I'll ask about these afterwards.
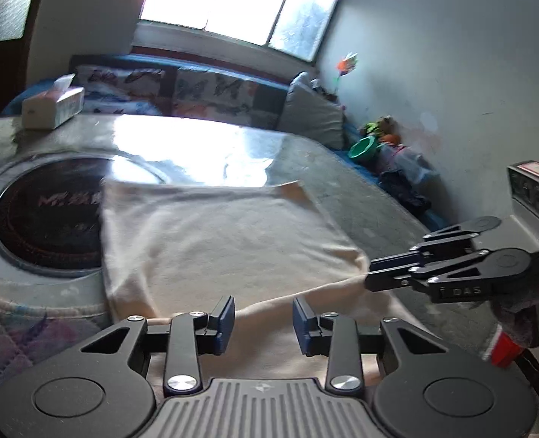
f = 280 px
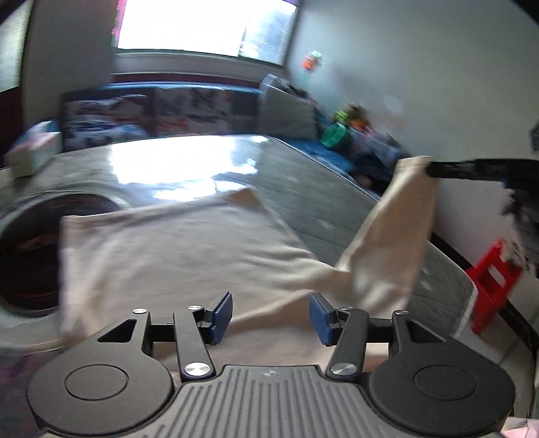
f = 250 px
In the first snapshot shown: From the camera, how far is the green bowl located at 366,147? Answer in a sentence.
Along the camera's viewing axis, the green bowl located at 366,147 is 215 cm out.
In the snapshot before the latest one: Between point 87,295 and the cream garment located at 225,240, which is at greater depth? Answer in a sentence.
Between point 87,295 and the cream garment located at 225,240, the greater distance from the camera belongs to the cream garment located at 225,240.
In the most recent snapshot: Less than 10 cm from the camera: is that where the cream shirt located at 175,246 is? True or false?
False
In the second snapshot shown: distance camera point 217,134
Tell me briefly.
The camera is separated from point 217,134 by 185 cm.
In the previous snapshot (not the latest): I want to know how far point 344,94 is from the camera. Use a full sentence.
The distance between the camera and point 344,94 comes out to 268 cm.
